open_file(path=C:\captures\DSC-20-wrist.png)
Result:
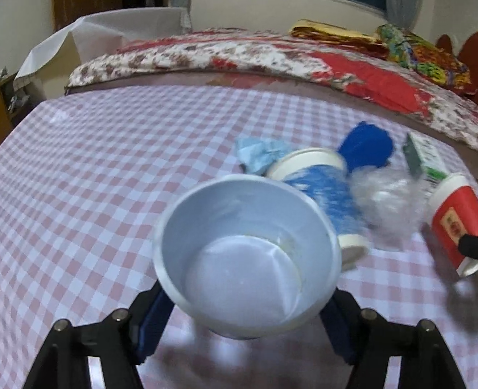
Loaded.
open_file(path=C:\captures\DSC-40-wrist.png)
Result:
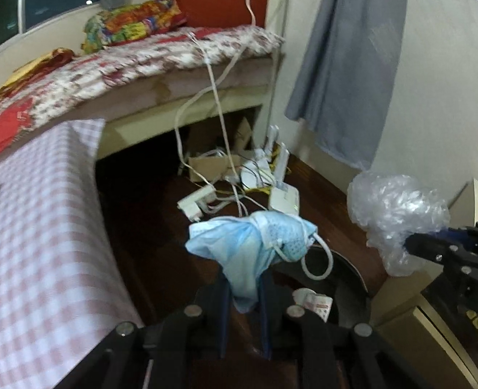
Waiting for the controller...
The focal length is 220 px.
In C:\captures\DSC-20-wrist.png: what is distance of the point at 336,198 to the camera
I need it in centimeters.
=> 14.3
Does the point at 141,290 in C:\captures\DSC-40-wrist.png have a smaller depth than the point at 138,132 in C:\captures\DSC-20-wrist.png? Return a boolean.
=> false
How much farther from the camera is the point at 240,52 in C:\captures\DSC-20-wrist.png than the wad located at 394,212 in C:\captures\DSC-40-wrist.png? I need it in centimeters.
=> 31.2
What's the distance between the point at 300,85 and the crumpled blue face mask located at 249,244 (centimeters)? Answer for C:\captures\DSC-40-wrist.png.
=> 56.8
